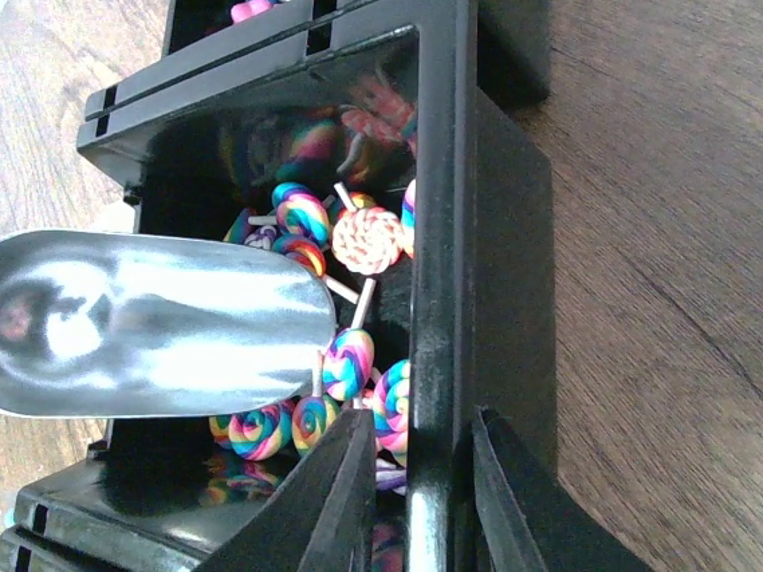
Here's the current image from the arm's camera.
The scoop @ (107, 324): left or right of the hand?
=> left
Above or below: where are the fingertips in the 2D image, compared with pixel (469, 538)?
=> above
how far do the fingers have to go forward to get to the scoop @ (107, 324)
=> about 2.5in
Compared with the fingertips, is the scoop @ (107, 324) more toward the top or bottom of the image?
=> top
